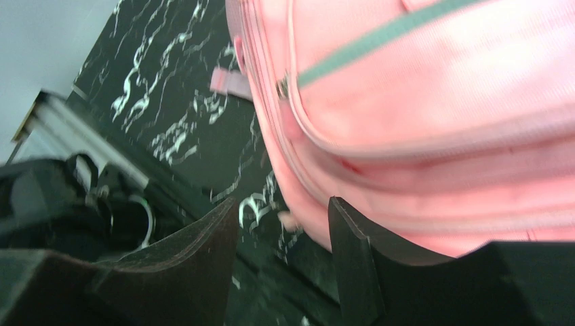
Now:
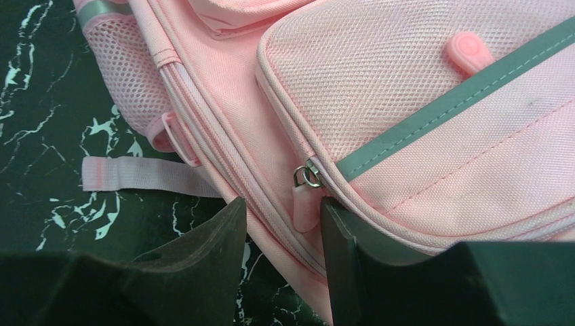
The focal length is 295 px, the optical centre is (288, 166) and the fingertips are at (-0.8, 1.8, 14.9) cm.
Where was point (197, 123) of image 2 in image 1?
[247, 43]
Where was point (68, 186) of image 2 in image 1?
[204, 84]
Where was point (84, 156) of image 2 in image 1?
[215, 67]
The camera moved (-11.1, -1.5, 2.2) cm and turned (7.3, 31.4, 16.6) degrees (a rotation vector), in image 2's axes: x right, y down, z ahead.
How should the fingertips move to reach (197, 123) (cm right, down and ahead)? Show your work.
In image 1: (247, 43)
Lens distortion: small
Corrected for the turn = (247, 43) rotated by (-7.3, -31.4, -16.6) degrees = (14, 103)
Disparity in x = 14 - 197 = -183 px
Pixels from centre = 14 - 288 = -274 px
Depth = (focal length · move right - pixels from centre · move ahead) / disparity = (295 · (-11.1) - (-274) · 2.2) / (-183) = (-3274.5 - (-602.8)) / (-183) = -2671.7 / (-183) = 14.6 cm
Right of the camera = (x - centre x) · depth / focal length = (197 - 288) · 14.6 / 295 = -4.5 cm
Down from the camera = (y - centre y) · depth / focal length = (123 - 166) · 14.6 / 295 = -2.1 cm
Offset = (right, down, depth) - fingertips = (-4.5, -2.1, 14.6) - (-0.8, 1.8, 14.9) = (-3.7, -3.9, -0.3) cm
Between the fingers? no
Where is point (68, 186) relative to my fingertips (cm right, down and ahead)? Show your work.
In image 1: (204, 84)
Lens distortion: small
Corrected for the turn = (204, 84) rotated by (-7.3, -31.4, -16.6) degrees = (-50, 166)
Disparity in x = -50 - 68 = -118 px
Pixels from centre = -50 - 288 = -338 px
Depth = (focal length · move right - pixels from centre · move ahead) / disparity = (295 · (-11.1) - (-338) · 2.2) / (-118) = (-3274.5 - (-743.6)) / (-118) = -2530.9 / (-118) = 21.4 cm
Right of the camera ≈ -16.2 cm
Down from the camera ≈ 1.5 cm
Offset = (right, down, depth) - fingertips = (-16.2, 1.5, 21.4) - (-0.8, 1.8, 14.9) = (-15.4, -0.3, 6.5) cm
Between the fingers? no
